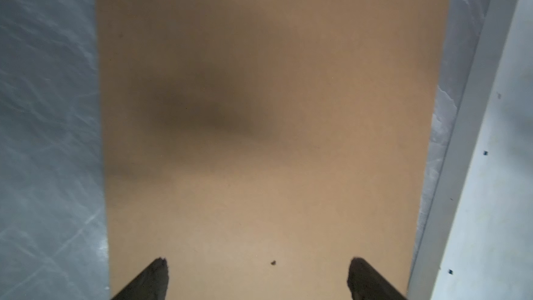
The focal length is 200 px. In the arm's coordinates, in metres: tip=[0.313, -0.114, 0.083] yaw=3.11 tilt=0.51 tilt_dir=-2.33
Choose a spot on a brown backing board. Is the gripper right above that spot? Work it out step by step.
Brown backing board: pixel (267, 76)
Where the gripper would land: (228, 216)
Error right in the picture ≈ 0.030 m
Error up in the picture ≈ 0.102 m
Picture right, in the arm's axes = (cos(yaw), sin(yaw)) = (cos(3.11), sin(3.11)) = (-1.000, 0.032)
Picture up, in the arm's axes = (-sin(yaw), cos(yaw)) = (-0.032, -1.000)
Move = error right × picture right + error up × picture up = 0.030 × (-1.000, 0.032) + 0.102 × (-0.032, -1.000) = (-0.033, -0.101) m
Target = tip + move = (0.313, -0.114) + (-0.033, -0.101) = (0.280, -0.215) m
Length of the move = √((-0.033)² + (-0.101)²) = 0.106 m
Lined up (within 0.02 m)? 0.106 ≥ 0.02, so no
